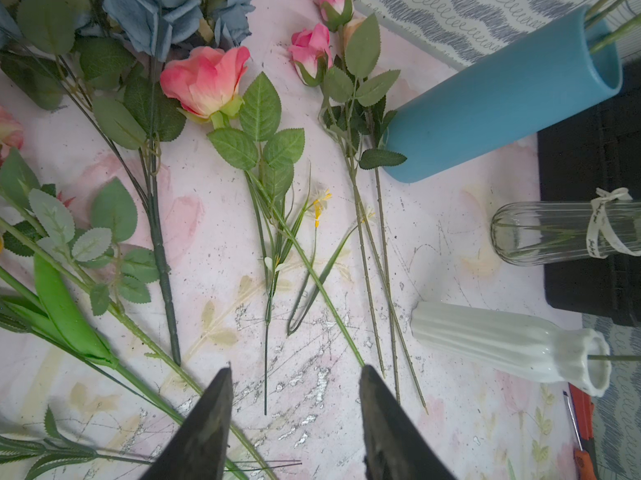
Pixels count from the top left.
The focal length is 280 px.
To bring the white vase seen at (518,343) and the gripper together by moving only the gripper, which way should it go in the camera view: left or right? Right
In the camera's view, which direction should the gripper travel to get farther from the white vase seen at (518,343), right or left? Left
